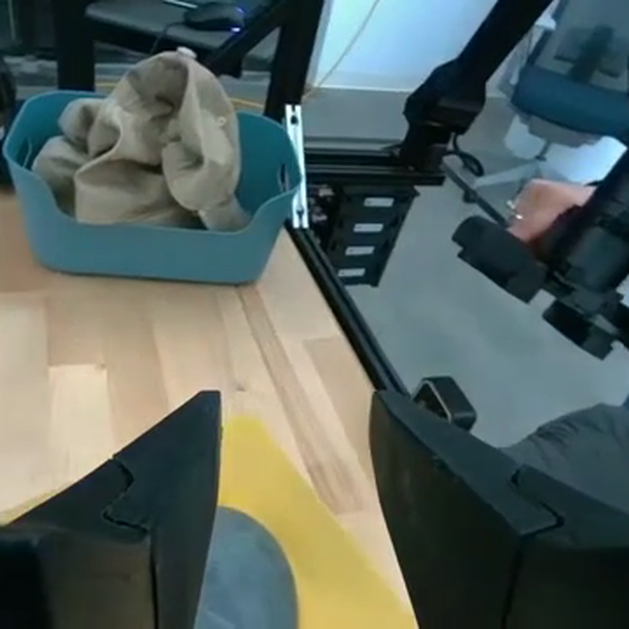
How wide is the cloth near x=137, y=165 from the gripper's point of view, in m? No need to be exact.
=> Somewhere near 0.19 m.
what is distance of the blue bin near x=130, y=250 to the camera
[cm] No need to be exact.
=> Maybe 54 cm.
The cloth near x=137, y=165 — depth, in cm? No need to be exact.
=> Around 51 cm.
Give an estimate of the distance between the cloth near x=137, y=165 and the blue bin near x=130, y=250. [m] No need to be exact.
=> It's about 0.08 m.
